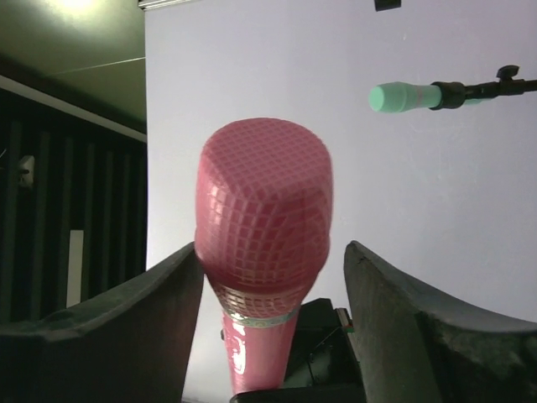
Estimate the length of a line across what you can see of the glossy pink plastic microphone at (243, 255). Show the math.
Physical size ≈ 4.3 cm
Edge pixels: (197, 254), (327, 258)
Size in pixels = √((327 − 197)² + (258 − 254)²) = 130 px
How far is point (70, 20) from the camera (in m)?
1.148
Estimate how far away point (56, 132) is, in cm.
178.4
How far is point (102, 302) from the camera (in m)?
0.086
